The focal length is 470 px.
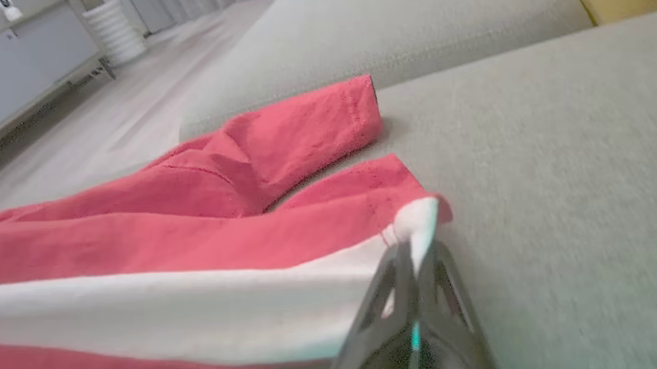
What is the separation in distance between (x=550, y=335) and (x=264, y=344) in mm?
89

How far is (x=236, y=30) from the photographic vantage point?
2955mm

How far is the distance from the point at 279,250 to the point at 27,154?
2.640 metres

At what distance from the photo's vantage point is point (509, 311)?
154 mm

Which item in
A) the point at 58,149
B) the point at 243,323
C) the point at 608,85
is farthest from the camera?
the point at 58,149

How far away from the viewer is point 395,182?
0.670ft

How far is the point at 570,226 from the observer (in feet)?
0.558

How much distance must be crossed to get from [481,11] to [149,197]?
441 millimetres

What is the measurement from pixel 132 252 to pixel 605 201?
187 millimetres

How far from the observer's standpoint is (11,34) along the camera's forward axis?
259.9cm

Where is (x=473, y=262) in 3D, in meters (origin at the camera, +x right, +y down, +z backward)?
(0.056, 0.030, -0.177)

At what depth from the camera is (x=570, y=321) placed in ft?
0.462

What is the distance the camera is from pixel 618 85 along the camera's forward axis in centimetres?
23.5

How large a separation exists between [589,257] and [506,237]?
0.033 m

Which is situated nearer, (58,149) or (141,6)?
(58,149)

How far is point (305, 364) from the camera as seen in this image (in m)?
0.173

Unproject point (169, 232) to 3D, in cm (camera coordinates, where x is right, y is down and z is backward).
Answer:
(-6.2, 2.0, -20.0)

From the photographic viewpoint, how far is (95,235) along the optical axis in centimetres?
20.0

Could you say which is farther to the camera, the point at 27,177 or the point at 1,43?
the point at 1,43

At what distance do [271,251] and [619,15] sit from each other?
0.480 m

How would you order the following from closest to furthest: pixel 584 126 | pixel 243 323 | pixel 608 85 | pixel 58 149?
pixel 243 323, pixel 584 126, pixel 608 85, pixel 58 149

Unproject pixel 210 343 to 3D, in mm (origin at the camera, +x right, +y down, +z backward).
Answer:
(-34, 47, -143)
